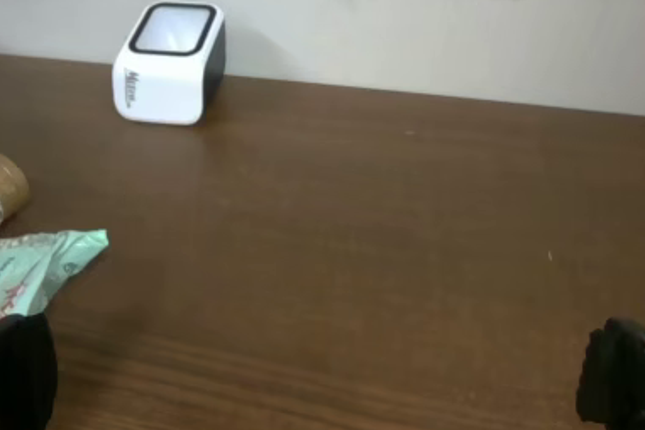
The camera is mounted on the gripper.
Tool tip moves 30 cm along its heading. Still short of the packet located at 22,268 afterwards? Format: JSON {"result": false}
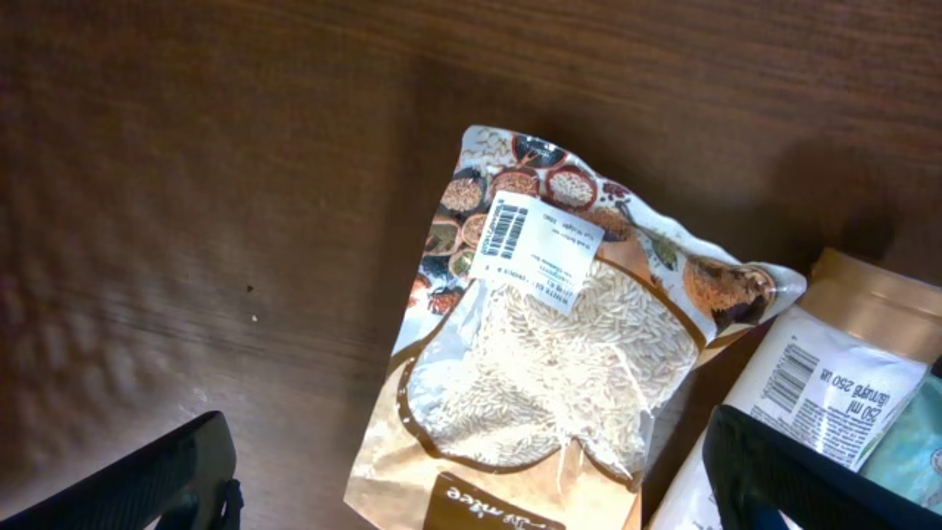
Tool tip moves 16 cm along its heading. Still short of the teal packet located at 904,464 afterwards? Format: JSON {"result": false}
